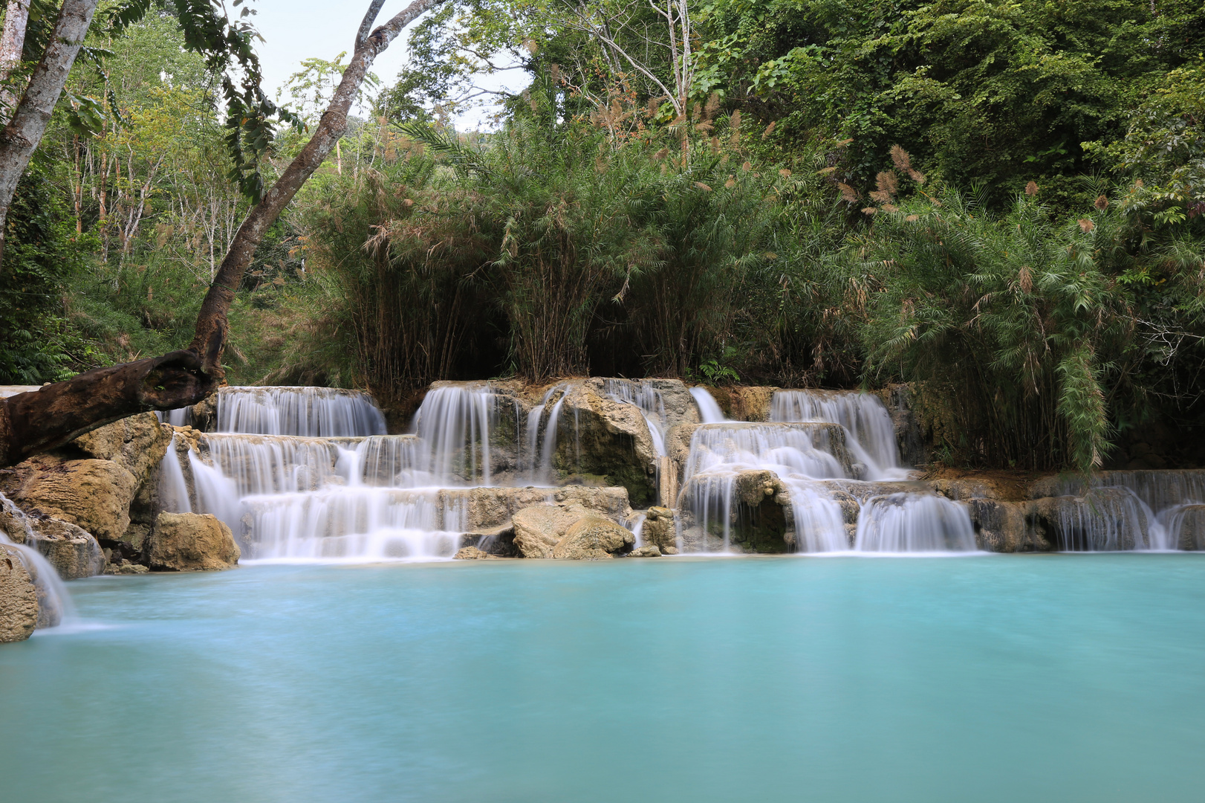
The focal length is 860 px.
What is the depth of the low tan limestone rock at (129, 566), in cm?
651.2
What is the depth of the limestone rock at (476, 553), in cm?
727.7
